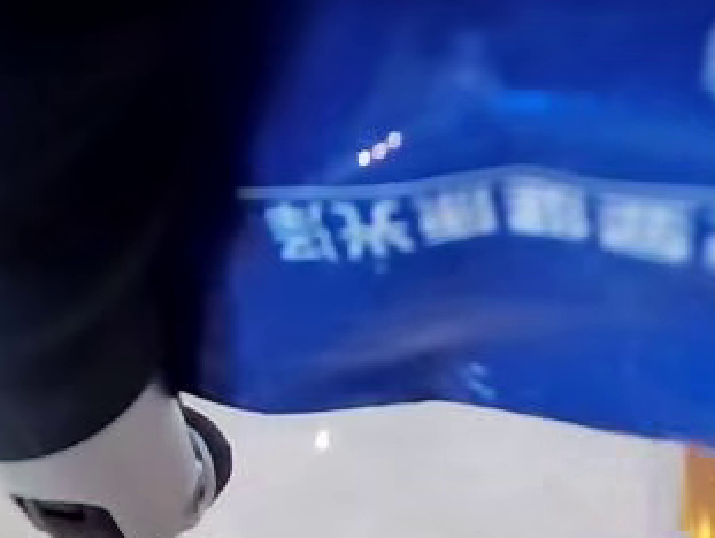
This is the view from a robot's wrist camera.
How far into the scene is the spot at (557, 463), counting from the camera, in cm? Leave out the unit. 36.4
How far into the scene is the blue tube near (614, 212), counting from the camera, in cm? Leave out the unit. 6.2
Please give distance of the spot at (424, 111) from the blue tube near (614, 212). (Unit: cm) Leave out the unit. 1.8
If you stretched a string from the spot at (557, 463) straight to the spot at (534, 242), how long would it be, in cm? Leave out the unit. 32.6
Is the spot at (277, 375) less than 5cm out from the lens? No
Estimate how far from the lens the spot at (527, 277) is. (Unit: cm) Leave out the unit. 6.8
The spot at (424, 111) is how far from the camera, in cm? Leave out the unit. 6.6
